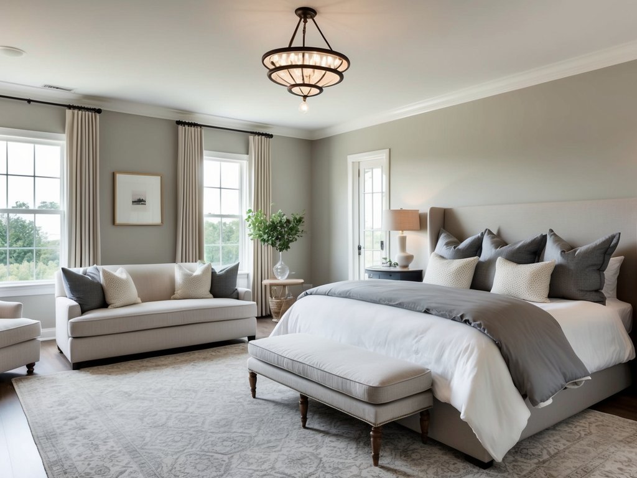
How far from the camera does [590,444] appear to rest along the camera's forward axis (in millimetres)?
2696

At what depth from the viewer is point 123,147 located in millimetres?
5724

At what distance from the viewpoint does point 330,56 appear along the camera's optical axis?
119 inches

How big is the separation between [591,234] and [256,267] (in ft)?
13.8

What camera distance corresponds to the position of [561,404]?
2.91m

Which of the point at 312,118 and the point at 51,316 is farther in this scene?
the point at 312,118

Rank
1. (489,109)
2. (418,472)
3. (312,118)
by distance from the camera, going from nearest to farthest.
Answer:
(418,472), (489,109), (312,118)

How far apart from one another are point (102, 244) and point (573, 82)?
5.20 m

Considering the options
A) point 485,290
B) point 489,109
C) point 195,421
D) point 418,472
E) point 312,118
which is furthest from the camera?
point 312,118

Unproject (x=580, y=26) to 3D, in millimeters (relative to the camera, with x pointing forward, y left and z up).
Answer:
(3457, -1909, 1547)

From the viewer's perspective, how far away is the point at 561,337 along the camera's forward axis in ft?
9.14

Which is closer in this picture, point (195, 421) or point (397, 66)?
point (195, 421)

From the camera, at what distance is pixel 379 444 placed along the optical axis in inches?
97.2

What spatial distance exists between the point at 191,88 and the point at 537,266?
380cm

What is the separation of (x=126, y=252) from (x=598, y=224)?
16.4ft

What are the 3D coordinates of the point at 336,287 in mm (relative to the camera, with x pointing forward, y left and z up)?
(3789, -141, -382)

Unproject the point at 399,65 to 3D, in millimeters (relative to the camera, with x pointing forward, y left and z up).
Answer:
(4303, -727, 1568)

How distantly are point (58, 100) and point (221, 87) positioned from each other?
1841 millimetres

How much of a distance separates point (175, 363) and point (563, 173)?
13.0 feet

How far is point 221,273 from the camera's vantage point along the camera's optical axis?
17.8 ft

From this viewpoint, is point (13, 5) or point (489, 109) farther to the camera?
point (489, 109)

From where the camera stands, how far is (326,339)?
3.24 m

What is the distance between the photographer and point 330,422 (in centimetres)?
303
